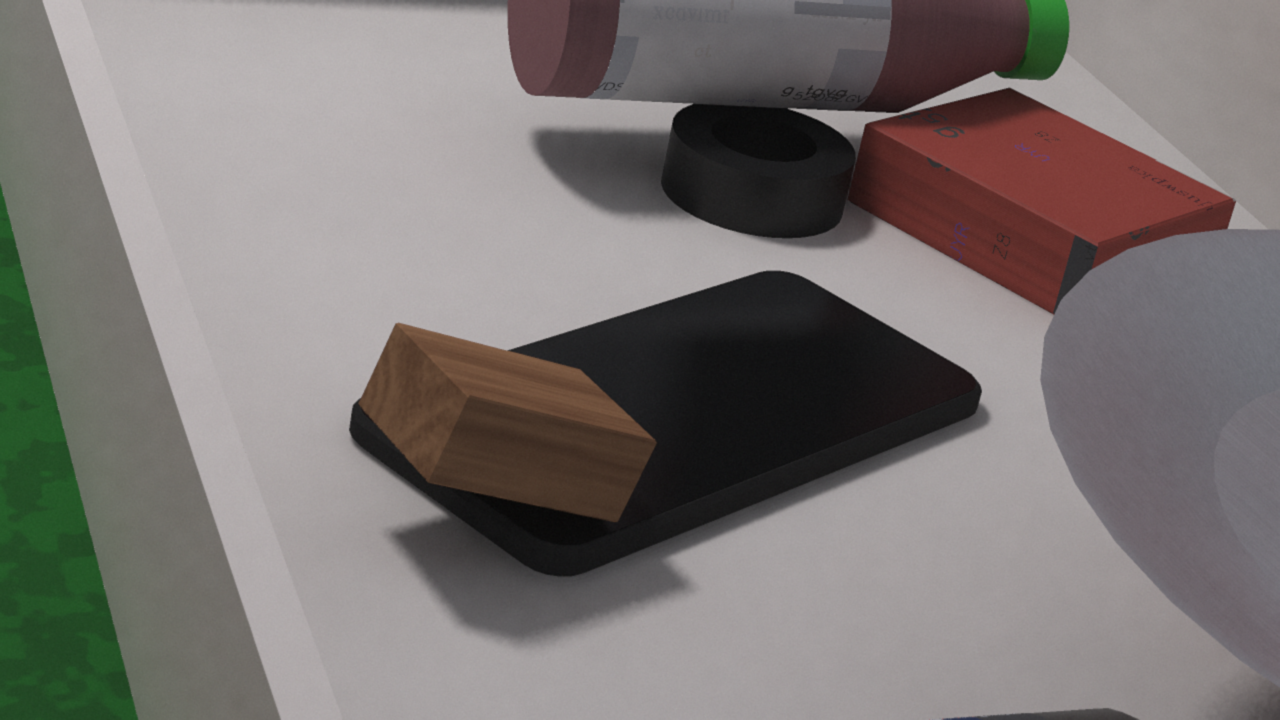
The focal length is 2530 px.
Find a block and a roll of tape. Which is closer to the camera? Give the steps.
Block: at (505, 424), depth ≈ 53.3 cm
Roll of tape: at (758, 170), depth ≈ 72.6 cm
Depths: 53.3 < 72.6
Answer: block
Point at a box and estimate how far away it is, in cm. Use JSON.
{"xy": [1024, 191], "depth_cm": 72.6}
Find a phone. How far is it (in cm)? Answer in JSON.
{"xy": [719, 412], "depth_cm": 61.8}
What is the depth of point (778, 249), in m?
0.726
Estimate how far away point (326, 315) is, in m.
0.644
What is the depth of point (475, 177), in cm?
73.4
